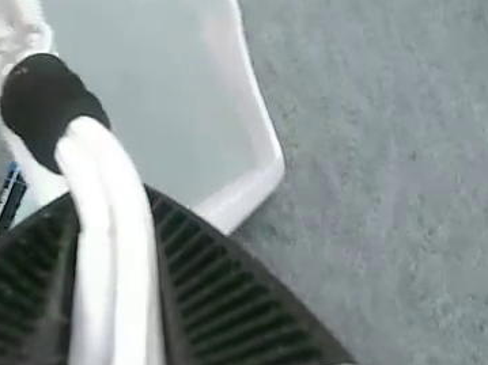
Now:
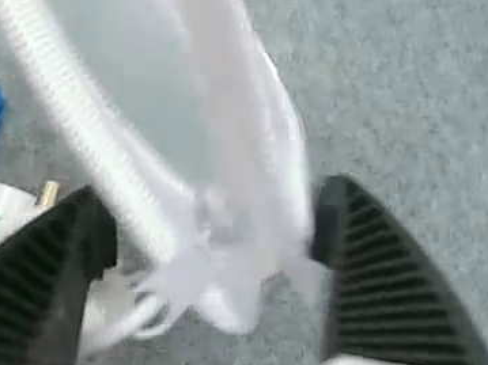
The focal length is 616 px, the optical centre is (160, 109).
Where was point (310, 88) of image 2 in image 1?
[309, 70]
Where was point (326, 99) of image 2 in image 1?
[325, 77]
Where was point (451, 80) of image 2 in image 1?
[443, 45]
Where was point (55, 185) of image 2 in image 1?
hidden
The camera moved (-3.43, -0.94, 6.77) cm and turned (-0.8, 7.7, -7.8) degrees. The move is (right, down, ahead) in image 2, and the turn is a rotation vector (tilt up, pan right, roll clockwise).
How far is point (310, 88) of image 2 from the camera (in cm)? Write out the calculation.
Match in image 1: (309, 70)
Lens distortion: small
With the camera's turn undone = (309, 70) rotated by (0.8, -7.7, 7.8) degrees = (228, 77)
Shift in x = 228 - 310 = -82 px
Pixels from centre = 228 - 160 = 68 px
Depth = (focal length * move right - pixels from centre * move ahead) / shift = (616 * (-3.43) - 68 * 6.77) / (-82) = (-2112.88 - 460.36) / (-82) = -2573.24 / (-82) = 31.4 cm
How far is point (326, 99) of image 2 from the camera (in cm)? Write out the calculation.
Match in image 1: (325, 77)
Lens distortion: small
With the camera's turn undone = (325, 77) rotated by (0.8, -7.7, 7.8) degrees = (242, 86)
Shift in x = 242 - 326 = -84 px
Pixels from centre = 242 - 160 = 82 px
Depth = (focal length * move right - pixels from centre * move ahead) / shift = (616 * (-3.43) - 82 * 6.77) / (-84) = (-2112.88 - 555.14) / (-84) = -2668.02 / (-84) = 31.8 cm
